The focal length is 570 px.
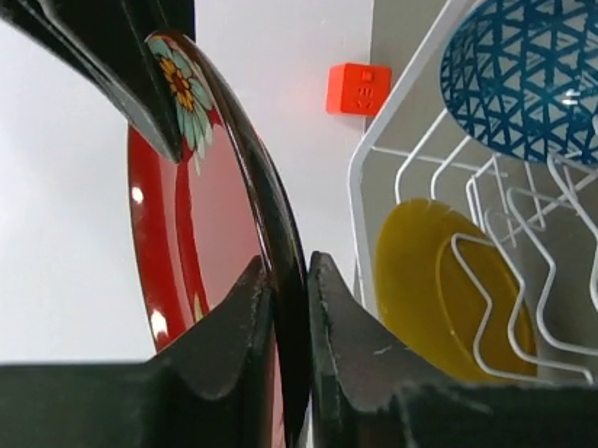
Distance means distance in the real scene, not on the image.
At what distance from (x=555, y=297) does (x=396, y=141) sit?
301 millimetres

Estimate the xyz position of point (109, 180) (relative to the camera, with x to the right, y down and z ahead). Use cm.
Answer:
(-22.7, -5.2, 67.4)

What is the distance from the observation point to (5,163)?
641 mm

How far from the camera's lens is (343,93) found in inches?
25.95

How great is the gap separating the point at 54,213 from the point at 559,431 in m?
0.697

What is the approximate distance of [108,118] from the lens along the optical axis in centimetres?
66.8

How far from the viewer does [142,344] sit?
0.696 metres

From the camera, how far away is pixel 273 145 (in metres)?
0.722

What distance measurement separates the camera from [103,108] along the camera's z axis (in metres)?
0.666

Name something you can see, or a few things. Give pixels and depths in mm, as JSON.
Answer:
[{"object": "blue patterned bowl", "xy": [572, 63], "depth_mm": 258}, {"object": "yellow plate", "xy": [449, 289], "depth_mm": 320}]

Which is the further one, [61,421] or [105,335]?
[105,335]

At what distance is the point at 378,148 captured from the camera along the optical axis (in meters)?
0.665

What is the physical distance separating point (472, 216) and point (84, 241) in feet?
1.463

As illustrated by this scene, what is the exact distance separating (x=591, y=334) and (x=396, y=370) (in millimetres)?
315

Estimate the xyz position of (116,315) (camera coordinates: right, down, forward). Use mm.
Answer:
(-220, 110, 687)

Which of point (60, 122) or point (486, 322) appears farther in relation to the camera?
point (60, 122)

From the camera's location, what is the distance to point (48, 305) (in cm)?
66.6

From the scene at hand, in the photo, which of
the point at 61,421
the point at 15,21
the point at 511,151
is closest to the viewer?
the point at 61,421
